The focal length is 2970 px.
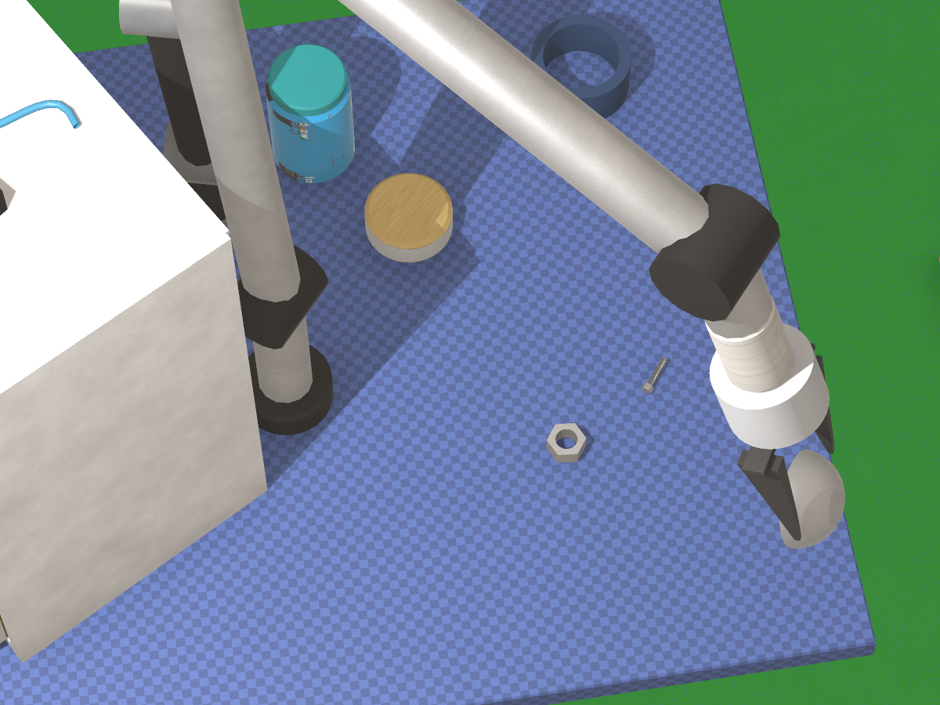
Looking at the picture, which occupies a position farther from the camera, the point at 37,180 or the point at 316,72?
the point at 316,72

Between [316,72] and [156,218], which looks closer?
[156,218]

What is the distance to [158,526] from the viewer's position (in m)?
2.660

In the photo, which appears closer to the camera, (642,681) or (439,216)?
(642,681)

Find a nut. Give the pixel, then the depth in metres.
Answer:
(565,432), 2.780 metres

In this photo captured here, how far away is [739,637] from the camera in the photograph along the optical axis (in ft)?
8.837

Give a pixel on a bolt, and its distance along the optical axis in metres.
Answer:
(654, 376), 2.810 metres

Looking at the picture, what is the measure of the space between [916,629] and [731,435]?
779 mm

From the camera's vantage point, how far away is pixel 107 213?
236.1 cm

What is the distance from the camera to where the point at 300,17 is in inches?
152.64

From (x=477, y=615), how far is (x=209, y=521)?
26.1 cm

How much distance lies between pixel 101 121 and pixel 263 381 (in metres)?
0.418

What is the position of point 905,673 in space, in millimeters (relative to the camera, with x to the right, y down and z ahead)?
(506, 372, 3449)

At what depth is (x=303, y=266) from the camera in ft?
8.576

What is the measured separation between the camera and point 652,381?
9.212ft

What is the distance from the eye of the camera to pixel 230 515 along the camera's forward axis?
2748mm

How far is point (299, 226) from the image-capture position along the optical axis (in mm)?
2895

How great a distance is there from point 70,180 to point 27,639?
0.486 m

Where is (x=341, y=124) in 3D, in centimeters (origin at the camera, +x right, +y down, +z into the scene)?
(-12.3, -21.9, 284.4)
